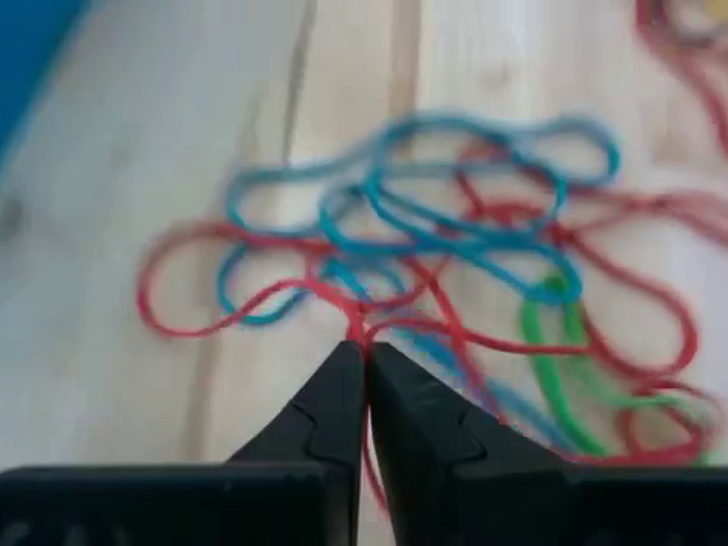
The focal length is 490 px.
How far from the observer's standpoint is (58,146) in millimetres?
157

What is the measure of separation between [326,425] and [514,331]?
4.04 inches

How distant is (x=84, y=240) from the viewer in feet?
0.482

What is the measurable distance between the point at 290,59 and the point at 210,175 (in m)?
0.058

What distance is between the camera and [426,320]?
153 millimetres

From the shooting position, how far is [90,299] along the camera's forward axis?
0.461 ft

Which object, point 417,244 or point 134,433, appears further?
point 417,244

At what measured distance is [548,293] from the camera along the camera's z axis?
0.533ft

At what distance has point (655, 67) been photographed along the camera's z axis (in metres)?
0.208

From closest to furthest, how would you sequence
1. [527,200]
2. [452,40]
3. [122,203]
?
[122,203] → [527,200] → [452,40]

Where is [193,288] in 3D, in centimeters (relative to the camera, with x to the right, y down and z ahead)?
(-5.2, 0.5, 14.6)

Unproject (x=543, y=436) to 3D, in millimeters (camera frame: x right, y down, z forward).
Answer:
(51, 47, 145)

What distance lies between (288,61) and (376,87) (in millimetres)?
35

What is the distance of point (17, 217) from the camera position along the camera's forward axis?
146 millimetres

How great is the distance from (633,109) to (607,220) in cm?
5.3

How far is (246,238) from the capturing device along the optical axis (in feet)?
0.508

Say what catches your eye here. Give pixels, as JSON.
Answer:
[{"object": "red band", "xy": [332, 296]}]

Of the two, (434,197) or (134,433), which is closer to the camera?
(134,433)
